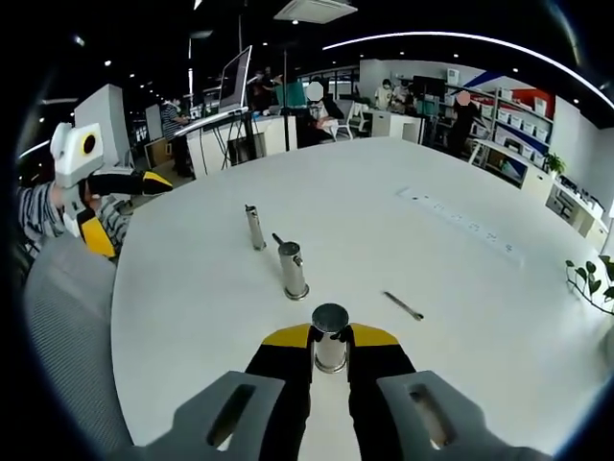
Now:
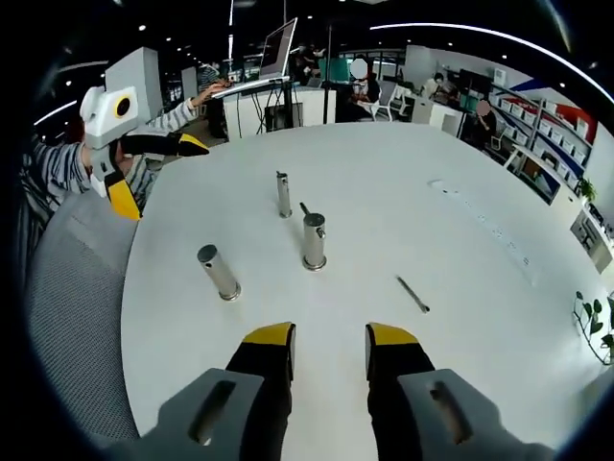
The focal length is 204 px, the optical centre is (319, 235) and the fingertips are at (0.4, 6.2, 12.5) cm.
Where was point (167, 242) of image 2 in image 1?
[147, 285]
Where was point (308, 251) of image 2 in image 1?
[288, 281]
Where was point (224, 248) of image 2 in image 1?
[204, 287]
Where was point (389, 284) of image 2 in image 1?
[376, 300]
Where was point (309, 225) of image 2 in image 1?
[285, 254]
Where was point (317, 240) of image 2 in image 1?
[295, 269]
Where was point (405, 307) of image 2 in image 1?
[397, 318]
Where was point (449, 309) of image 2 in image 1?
[441, 312]
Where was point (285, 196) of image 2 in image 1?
[256, 229]
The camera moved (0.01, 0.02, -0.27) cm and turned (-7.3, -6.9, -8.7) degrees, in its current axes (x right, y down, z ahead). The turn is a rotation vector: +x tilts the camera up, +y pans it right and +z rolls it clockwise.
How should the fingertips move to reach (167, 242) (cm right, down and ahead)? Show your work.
Match in image 1: (147, 285)
Lens distortion: too large to triangulate
Depth by eye ≈ 24.1 cm
Right of the camera ≈ -22.6 cm
Down from the camera ≈ 1.0 cm
Offset = (right, down, depth) − fingertips = (-22.6, 1.0, 24.1) − (0.4, 6.2, 12.5) = (-23.0, -5.2, 11.6) cm
Between the fingers? no
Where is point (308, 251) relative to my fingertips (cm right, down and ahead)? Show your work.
Match in image 1: (288, 281)
Lens distortion: small
Corrected for the turn = (288, 281) rotated by (7.3, 6.9, 8.7) degrees = (309, 251)
Parallax in x = 309 − 308 = 1 px, too small to triangulate
Depth by eye ≈ 20.5 cm
Right of the camera = (x − centre x) × depth ÷ focal length = (308 − 319) × 20.5 ÷ 204 = -1.1 cm
Down from the camera = (y − centre y) × depth ÷ focal length = (251 − 235) × 20.5 ÷ 204 = 1.6 cm
Offset = (right, down, depth) − fingertips = (-1.1, 1.6, 20.5) − (0.4, 6.2, 12.5) = (-1.5, -4.6, 8.0) cm
Between the fingers? no
